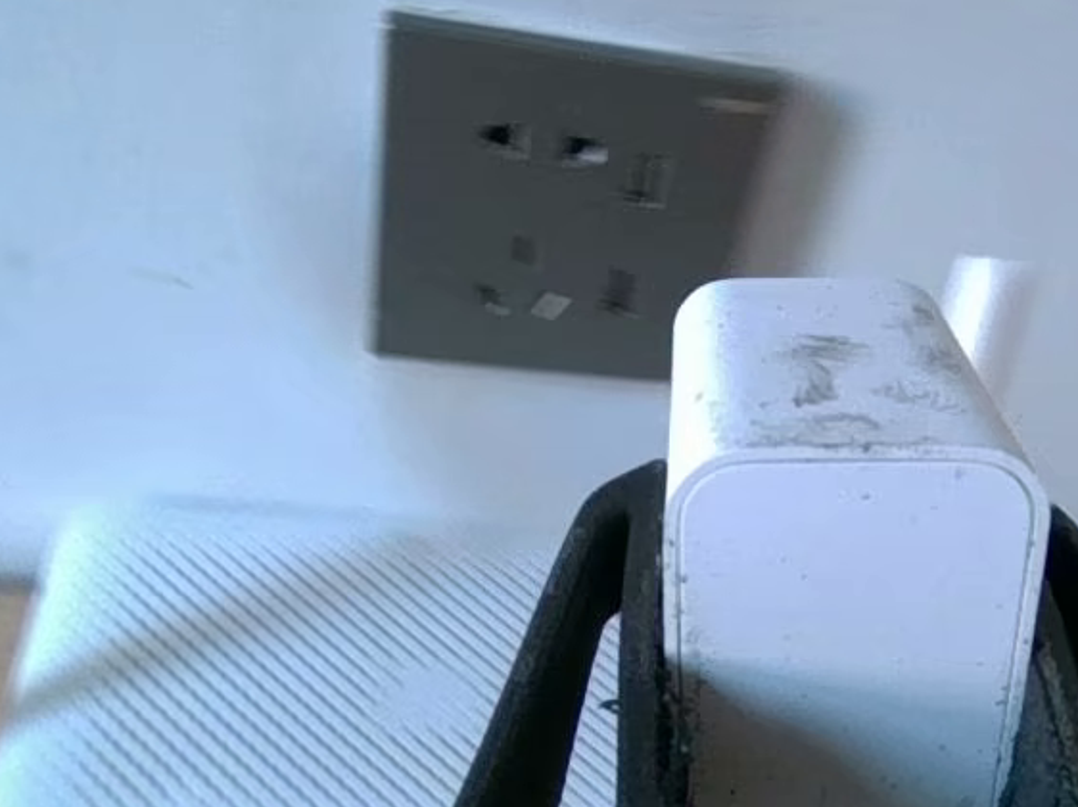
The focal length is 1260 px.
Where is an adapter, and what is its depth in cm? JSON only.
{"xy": [856, 627], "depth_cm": 9.9}
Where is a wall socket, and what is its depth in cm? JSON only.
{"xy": [564, 196], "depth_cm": 29.5}
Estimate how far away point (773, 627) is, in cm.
9.9
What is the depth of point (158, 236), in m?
0.297
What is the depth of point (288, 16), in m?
0.263
